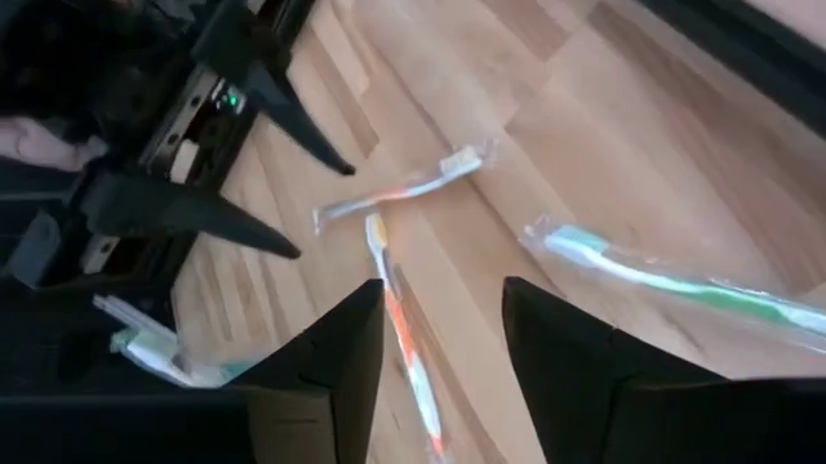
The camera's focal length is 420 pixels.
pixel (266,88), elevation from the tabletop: 15.6 centimeters
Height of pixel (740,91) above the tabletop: 0.0 centimeters
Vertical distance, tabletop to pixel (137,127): 19.3 centimeters
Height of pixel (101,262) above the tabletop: 19.8 centimeters
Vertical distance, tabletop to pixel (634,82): 0.0 centimeters
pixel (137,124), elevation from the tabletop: 19.3 centimeters
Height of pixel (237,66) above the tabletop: 16.7 centimeters
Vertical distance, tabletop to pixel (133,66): 19.7 centimeters
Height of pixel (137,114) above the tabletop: 19.4 centimeters
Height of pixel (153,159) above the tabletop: 18.4 centimeters
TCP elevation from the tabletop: 14.8 centimeters
